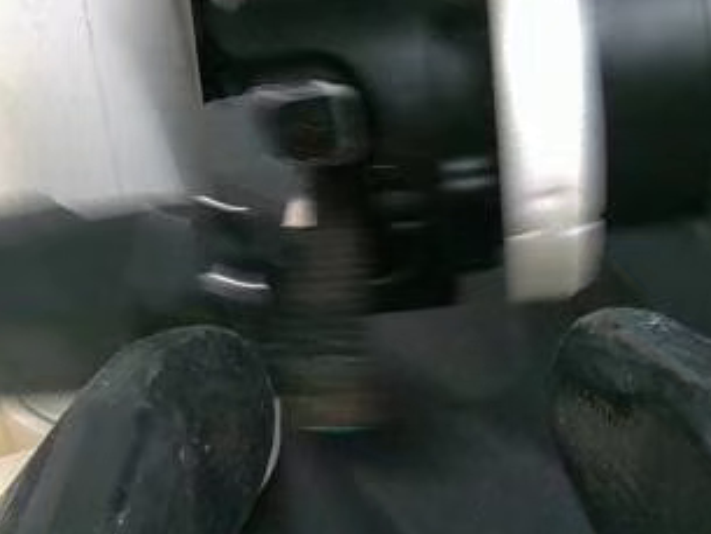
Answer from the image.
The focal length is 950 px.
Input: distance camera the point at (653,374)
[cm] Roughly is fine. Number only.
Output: 8
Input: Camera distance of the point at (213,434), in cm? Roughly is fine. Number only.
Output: 9
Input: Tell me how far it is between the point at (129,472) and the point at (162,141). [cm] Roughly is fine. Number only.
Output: 6
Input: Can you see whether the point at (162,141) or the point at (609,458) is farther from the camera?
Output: point at (162,141)
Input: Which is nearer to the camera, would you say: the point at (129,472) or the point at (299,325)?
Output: point at (129,472)
